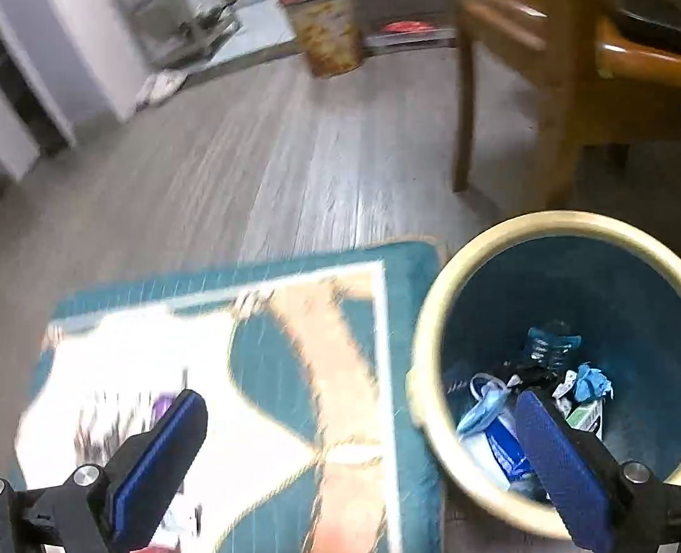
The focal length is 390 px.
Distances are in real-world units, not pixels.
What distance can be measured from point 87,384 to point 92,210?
997 mm

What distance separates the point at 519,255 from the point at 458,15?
1.197 feet

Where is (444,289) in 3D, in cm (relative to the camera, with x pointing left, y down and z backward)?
(-7.8, 0.9, -28.5)

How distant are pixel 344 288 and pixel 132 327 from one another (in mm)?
254

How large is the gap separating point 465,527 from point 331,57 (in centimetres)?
126.2

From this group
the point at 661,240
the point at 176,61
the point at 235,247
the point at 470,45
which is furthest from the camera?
the point at 176,61

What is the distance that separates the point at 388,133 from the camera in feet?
2.892

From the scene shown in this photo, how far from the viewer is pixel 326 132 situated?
3.118ft

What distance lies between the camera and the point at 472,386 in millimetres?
436

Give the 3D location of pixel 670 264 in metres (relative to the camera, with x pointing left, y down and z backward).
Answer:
(-0.279, -0.013, -0.237)

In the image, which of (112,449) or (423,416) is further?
(112,449)

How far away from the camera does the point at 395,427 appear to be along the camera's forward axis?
263 mm

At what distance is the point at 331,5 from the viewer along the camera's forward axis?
95.1 cm

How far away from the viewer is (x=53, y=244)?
1.089 metres

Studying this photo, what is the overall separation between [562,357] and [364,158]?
612 mm

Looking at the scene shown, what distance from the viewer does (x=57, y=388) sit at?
37.8cm

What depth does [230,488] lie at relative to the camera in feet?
0.881

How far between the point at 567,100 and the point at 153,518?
31.4cm

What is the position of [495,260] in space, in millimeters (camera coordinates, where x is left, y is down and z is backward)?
(-131, -14, -306)

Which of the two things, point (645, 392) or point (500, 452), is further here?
point (500, 452)

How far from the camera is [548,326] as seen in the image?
0.409 meters

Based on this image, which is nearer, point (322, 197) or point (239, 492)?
point (239, 492)

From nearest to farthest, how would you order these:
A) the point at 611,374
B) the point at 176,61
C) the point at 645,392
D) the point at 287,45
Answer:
the point at 645,392
the point at 611,374
the point at 287,45
the point at 176,61
